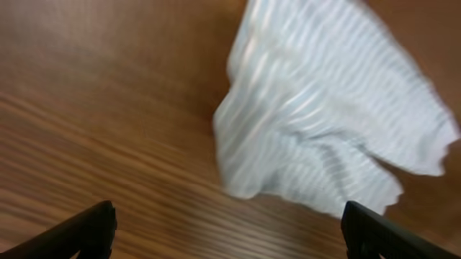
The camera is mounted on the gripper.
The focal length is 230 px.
Is the striped cloth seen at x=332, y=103 leftward or rightward of the gripper?
right
Range to the striped cloth? A rough figure will do.
23 cm
